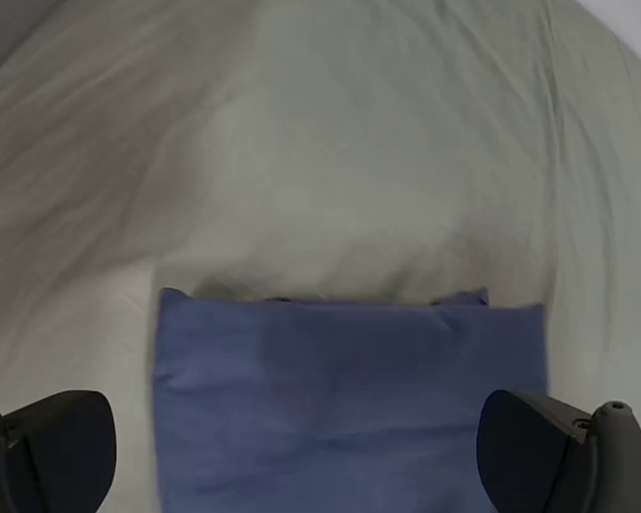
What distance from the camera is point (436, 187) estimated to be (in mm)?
275

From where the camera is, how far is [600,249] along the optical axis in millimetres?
319

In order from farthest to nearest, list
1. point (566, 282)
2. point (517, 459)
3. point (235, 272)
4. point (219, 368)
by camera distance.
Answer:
point (566, 282) > point (235, 272) > point (219, 368) > point (517, 459)

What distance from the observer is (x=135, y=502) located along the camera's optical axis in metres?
0.165

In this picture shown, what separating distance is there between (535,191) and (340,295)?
22.8 centimetres

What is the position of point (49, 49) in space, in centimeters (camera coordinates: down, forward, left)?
(-18.1, 22.4, 23.9)

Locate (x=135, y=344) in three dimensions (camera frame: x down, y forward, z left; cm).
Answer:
(5.3, 19.2, 10.8)

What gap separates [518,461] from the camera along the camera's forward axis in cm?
7.3

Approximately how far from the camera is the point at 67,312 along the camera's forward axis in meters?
0.184

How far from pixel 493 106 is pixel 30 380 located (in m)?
0.459

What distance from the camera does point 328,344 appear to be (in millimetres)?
190

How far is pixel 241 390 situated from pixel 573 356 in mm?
282

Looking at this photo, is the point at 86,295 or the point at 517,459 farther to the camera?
the point at 86,295

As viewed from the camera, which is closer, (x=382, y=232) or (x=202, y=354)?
(x=202, y=354)

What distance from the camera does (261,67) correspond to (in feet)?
0.878

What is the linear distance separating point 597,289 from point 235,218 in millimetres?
349

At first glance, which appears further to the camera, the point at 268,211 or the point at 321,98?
the point at 321,98

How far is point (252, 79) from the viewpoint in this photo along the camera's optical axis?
26.1cm

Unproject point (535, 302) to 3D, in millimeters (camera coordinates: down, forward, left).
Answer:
(40, 271, -181)

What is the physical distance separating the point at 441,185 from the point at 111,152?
25.0 centimetres

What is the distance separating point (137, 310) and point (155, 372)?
4.2cm

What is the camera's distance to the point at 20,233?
0.612 feet

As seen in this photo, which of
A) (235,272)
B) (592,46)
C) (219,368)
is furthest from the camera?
(592,46)
